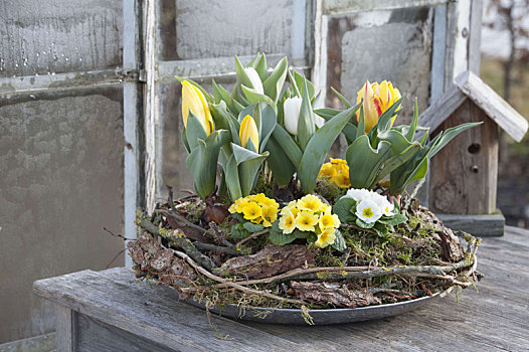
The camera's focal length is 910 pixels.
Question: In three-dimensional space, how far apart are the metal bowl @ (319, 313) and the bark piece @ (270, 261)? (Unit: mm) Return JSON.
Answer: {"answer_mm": 86}

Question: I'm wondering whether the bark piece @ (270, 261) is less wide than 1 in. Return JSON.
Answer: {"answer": false}

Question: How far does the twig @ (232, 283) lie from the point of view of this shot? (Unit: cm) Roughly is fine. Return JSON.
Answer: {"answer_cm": 109}

